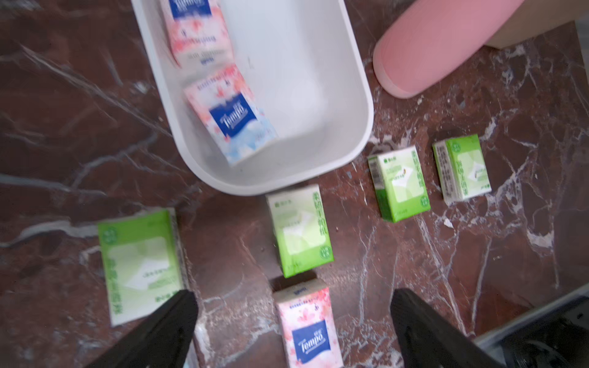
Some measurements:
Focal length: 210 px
A ruler laid along the green pack located at (x=297, y=212) would read about 7 cm.
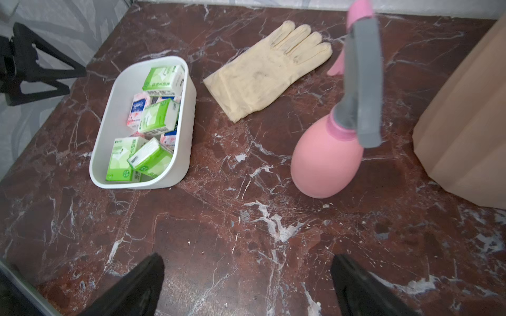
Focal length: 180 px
A ruler laid along the cream glove located at (x=246, y=84) would read about 25 cm.
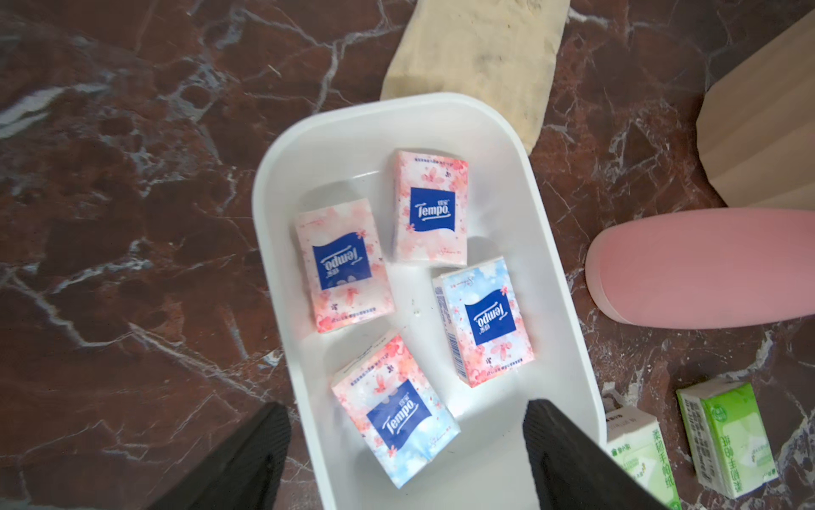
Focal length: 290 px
A ruler laid along the pink tissue pack located at (x=349, y=285) would read about 7 cm.
